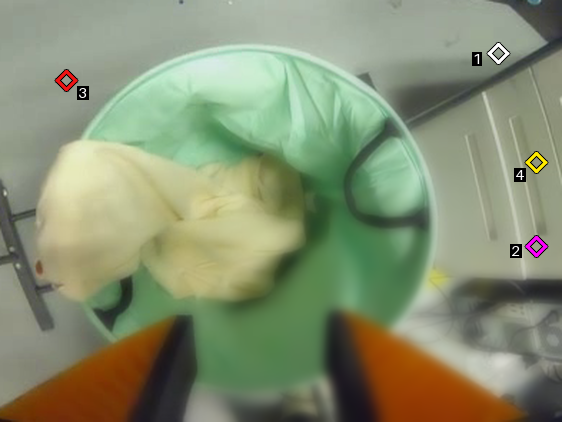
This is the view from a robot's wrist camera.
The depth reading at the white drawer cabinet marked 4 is 64.0 cm.
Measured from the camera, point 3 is 76.5 cm away.
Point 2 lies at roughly 68.1 cm from the camera.
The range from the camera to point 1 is 102.3 cm.
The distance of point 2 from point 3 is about 90.9 cm.
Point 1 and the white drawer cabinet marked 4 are 55.6 cm apart.
